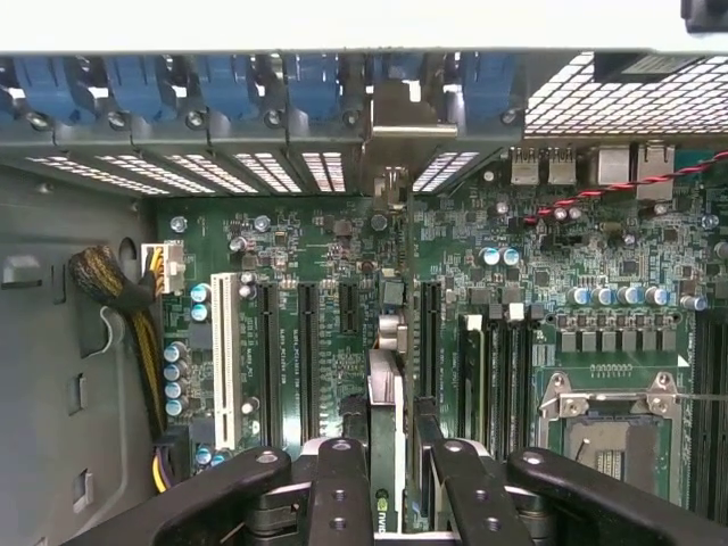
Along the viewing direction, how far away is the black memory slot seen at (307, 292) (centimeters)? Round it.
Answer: 22 cm.
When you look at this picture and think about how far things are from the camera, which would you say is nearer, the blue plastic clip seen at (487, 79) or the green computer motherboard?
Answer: The blue plastic clip.
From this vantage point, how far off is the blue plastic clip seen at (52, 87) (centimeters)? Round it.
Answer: 10 cm.
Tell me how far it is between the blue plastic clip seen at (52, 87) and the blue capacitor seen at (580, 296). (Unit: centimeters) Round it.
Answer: 22 cm.
